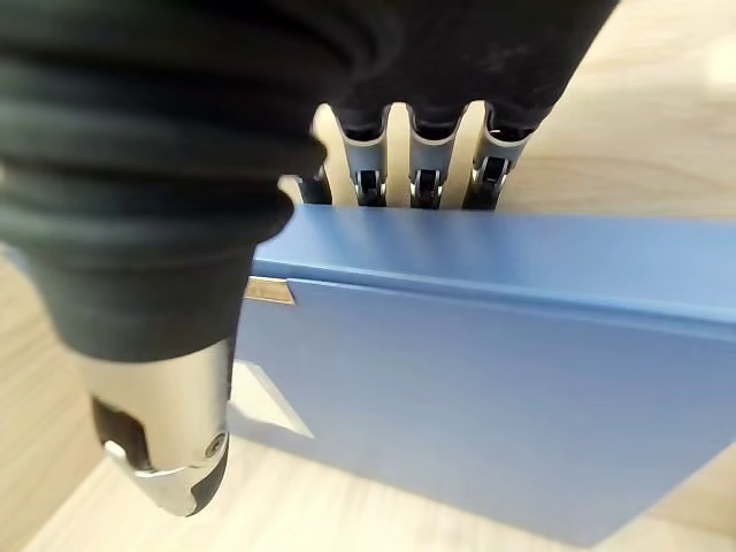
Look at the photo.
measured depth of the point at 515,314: 0.10 m
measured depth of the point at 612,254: 0.10 m
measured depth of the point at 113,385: 0.07 m
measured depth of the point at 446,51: 0.07 m
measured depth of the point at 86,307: 0.06 m
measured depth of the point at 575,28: 0.06 m
